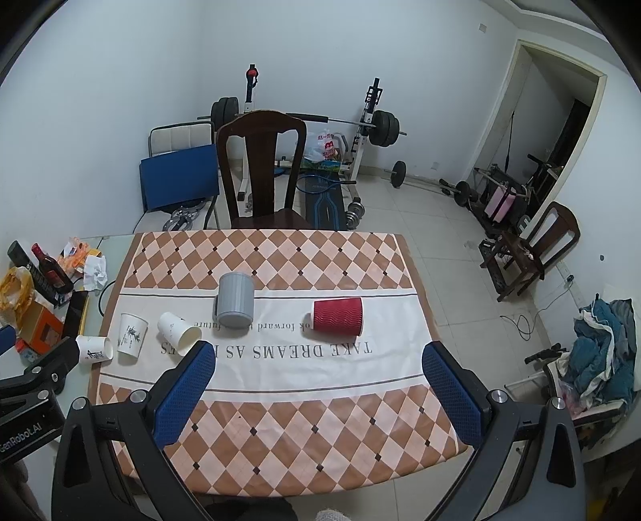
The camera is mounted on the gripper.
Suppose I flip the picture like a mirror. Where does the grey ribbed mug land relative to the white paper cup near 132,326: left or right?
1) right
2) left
2
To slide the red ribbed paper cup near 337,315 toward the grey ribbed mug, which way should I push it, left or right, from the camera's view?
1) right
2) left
2
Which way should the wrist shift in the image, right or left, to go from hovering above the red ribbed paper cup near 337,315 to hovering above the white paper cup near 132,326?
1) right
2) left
2
